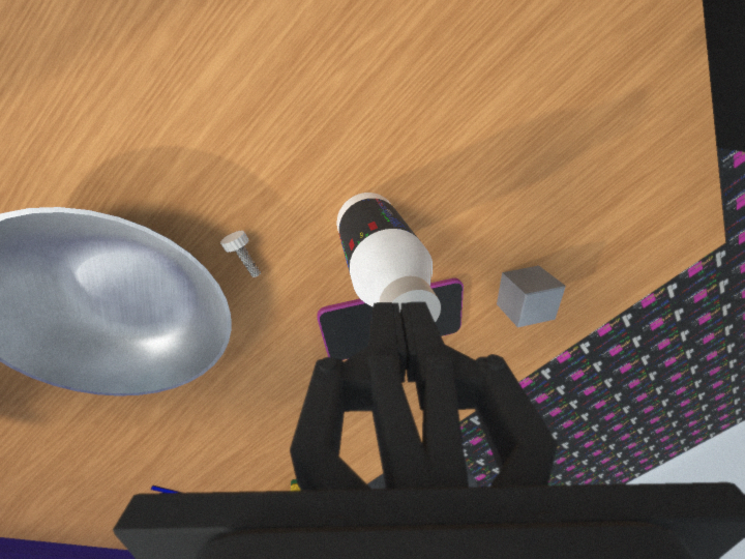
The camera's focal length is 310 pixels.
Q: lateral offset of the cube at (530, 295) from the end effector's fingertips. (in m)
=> Right: 0.140 metres
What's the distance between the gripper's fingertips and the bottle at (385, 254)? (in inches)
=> Approx. 2.4 inches
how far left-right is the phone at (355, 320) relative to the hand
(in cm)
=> Left: 2.5 centimetres
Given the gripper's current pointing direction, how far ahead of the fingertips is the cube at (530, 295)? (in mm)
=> Approx. 147 millimetres
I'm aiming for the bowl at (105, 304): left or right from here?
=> Left
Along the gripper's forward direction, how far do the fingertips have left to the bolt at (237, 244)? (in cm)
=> Approx. 12.0 centimetres
